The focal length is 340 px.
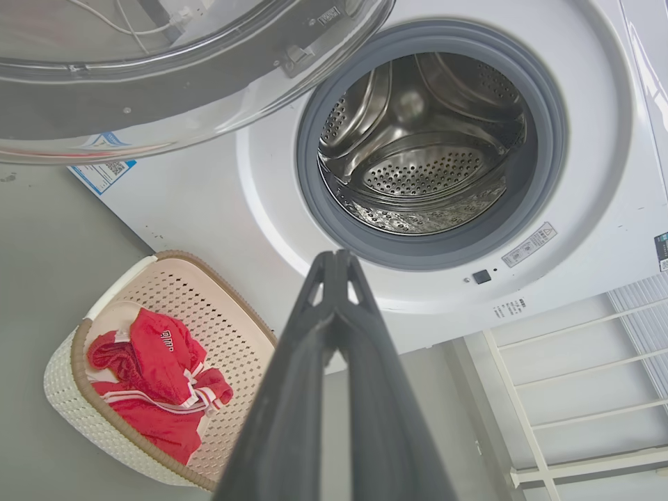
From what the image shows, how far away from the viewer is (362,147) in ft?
2.74

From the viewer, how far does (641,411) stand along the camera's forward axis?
132.2 centimetres

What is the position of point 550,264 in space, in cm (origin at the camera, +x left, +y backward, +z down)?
(-31.5, -48.8, 2.1)

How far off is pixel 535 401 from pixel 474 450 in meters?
0.37

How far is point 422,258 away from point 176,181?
15.51 inches

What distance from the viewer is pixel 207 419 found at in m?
0.58

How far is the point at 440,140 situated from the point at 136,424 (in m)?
0.76

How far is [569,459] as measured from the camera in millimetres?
1446

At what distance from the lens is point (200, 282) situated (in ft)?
1.77

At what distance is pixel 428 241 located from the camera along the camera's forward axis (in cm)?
55.4

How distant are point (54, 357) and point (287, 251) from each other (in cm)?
31.9

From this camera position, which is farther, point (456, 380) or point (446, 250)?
point (456, 380)

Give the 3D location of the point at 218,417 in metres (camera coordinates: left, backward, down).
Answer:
(0.192, -0.576, 0.278)

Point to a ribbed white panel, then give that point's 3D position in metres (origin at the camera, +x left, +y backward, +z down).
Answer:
(664, 362), at (-1.323, -1.297, 0.450)

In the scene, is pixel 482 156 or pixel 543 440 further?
pixel 543 440

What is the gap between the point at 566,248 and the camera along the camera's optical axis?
1.544 ft

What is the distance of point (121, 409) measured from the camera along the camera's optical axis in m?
0.43
